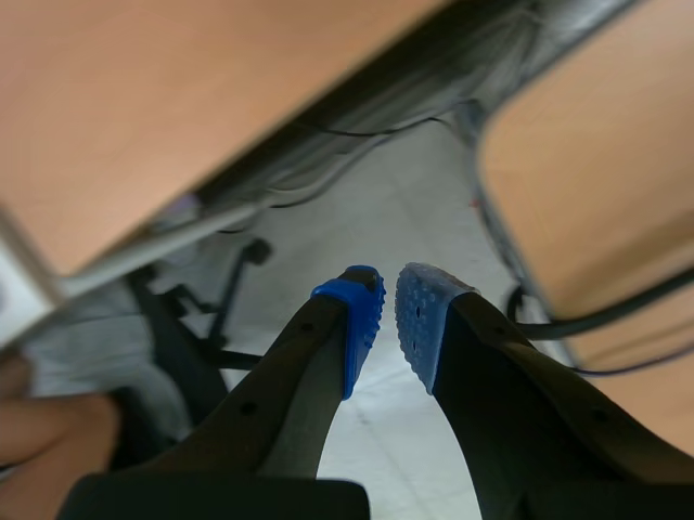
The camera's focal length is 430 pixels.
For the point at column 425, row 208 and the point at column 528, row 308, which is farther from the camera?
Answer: point at column 425, row 208
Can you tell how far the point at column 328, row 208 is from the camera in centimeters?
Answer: 107.4
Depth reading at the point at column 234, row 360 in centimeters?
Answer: 113.4
